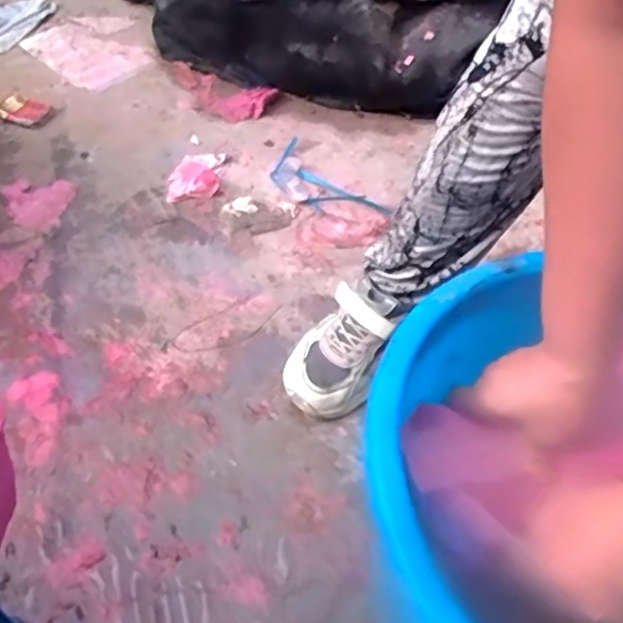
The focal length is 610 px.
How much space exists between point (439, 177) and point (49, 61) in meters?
0.940

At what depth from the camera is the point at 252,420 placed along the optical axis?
722mm

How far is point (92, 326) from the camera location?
781mm

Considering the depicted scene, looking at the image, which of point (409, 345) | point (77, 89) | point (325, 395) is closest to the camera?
point (409, 345)

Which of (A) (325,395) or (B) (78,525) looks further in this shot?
(A) (325,395)

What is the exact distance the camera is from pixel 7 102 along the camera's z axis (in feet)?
3.374

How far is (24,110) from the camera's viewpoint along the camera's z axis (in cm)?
102.2

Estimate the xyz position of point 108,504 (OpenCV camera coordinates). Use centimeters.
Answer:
(-21.6, 20.4, 64.8)

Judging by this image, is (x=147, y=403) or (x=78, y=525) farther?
(x=147, y=403)

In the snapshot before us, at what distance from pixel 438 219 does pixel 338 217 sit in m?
0.331

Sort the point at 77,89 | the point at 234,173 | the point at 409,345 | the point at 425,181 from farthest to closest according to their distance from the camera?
the point at 77,89
the point at 234,173
the point at 425,181
the point at 409,345

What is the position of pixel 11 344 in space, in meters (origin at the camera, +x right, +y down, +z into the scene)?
(-0.387, 0.043, 0.755)

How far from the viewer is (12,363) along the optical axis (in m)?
0.742

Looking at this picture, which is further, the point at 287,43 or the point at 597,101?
the point at 287,43

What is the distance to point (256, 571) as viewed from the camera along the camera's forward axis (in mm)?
624

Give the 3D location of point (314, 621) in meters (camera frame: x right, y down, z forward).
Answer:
(0.000, 0.287, 0.599)

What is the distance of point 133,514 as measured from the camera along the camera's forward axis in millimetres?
642

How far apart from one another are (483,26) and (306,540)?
897 mm

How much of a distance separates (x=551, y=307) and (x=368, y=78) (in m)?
0.784

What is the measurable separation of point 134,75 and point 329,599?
97.2cm

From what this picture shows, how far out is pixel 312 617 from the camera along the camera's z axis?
601mm

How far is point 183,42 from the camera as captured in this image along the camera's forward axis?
1.126 meters

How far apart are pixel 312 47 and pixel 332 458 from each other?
70.7 centimetres
